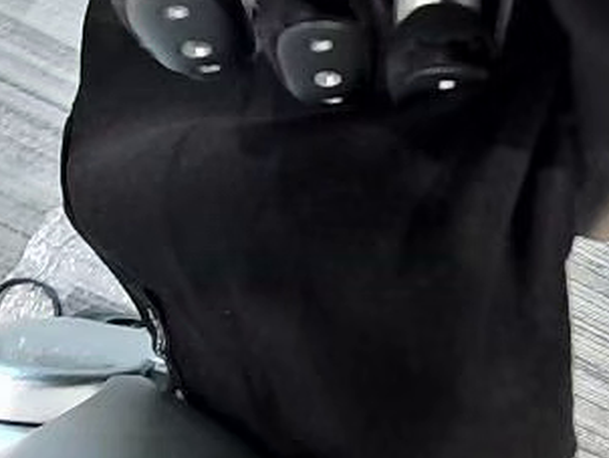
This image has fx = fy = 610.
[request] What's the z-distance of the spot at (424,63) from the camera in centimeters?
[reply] About 10 centimetres
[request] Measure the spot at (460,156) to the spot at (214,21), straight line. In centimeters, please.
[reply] About 5 centimetres
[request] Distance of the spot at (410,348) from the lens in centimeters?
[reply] About 12 centimetres
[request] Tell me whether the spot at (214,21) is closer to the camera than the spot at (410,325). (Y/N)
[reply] Y
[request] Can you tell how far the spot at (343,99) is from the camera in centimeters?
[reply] About 11 centimetres
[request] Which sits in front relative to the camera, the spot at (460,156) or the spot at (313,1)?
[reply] The spot at (313,1)
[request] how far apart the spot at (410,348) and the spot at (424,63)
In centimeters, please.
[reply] About 6 centimetres
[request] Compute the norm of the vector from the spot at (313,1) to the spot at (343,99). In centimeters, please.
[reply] About 2 centimetres
